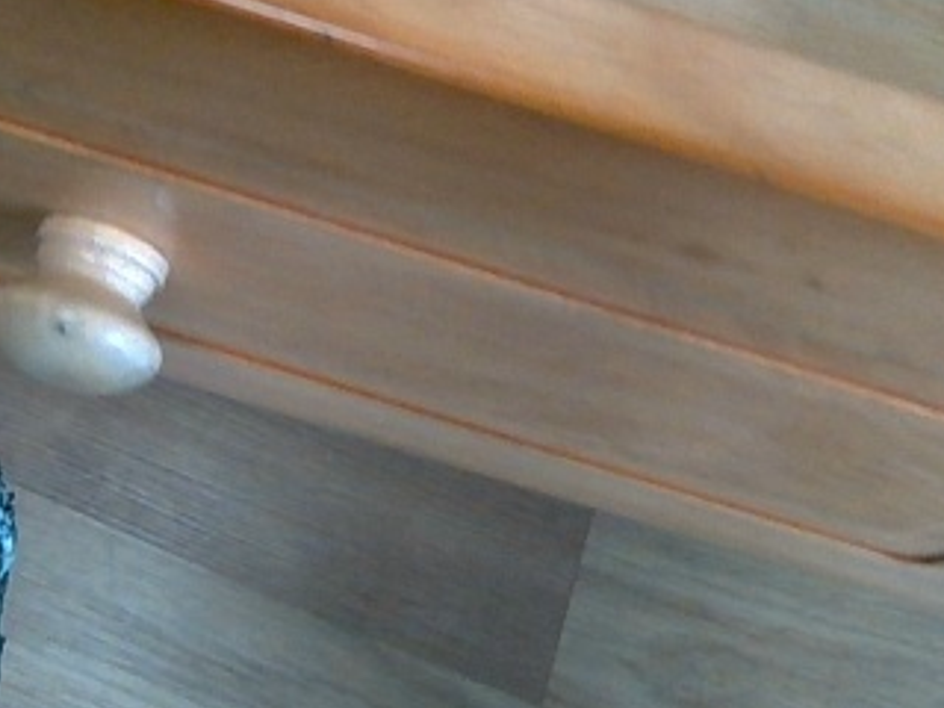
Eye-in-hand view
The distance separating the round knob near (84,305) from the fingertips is 2.7in.
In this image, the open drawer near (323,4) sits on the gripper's left.
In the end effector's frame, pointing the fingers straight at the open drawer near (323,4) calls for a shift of 0.5in to the left and 1.4in up.
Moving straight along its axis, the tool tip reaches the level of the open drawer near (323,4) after 0.8in.
